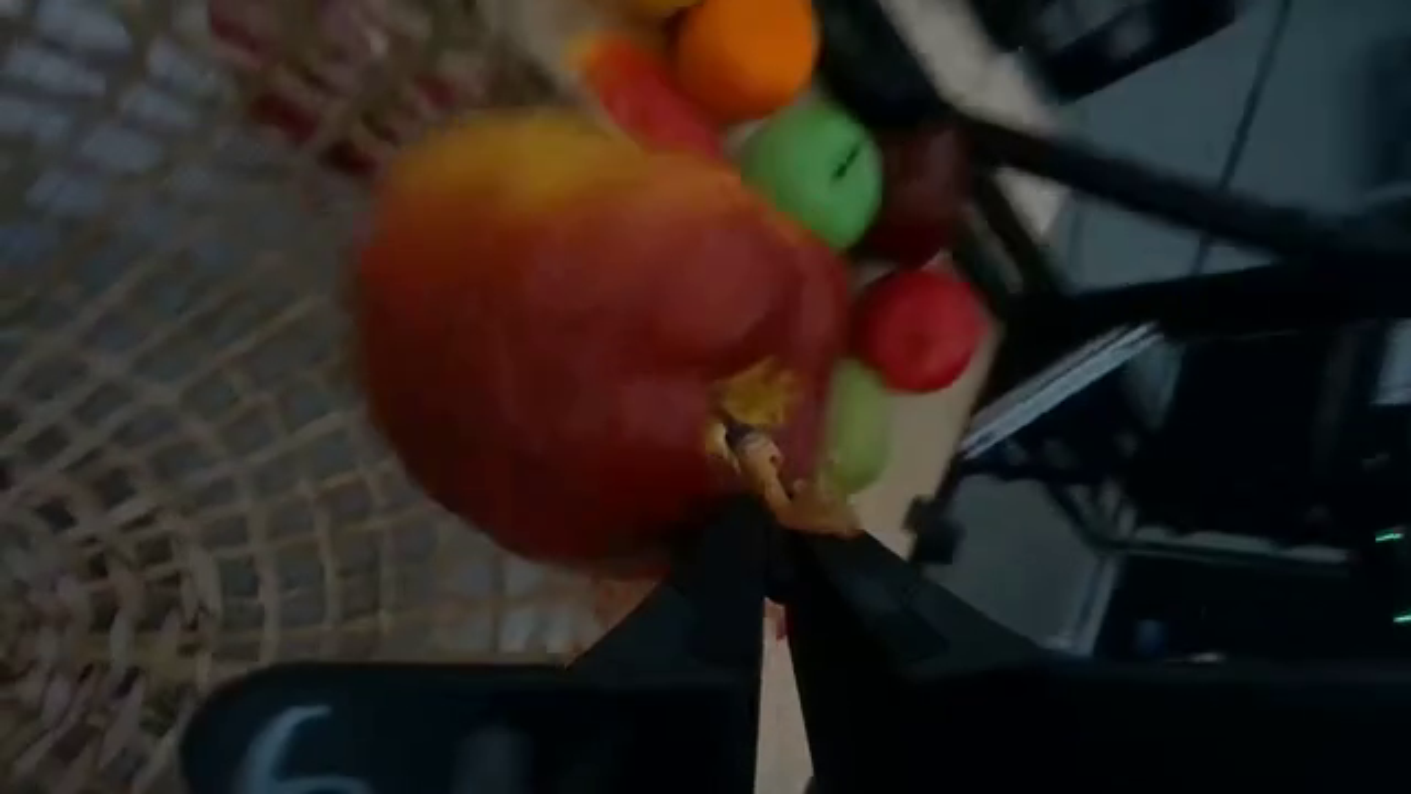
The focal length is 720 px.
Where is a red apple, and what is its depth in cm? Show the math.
Location: (922, 155)
Edges: (907, 266), (928, 129)
Size in the image = sqrt((928 - 907)^2 + (266 - 129)^2) = 139 px
Real size ≈ 8.1 cm
Depth = focal length * real size / size in the image = 720 * 8.1 / 139 = 42.0 cm
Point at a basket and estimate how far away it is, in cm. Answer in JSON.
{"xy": [228, 543], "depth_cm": 26.6}
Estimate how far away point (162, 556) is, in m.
0.25
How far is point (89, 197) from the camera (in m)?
0.24
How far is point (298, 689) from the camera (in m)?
0.04
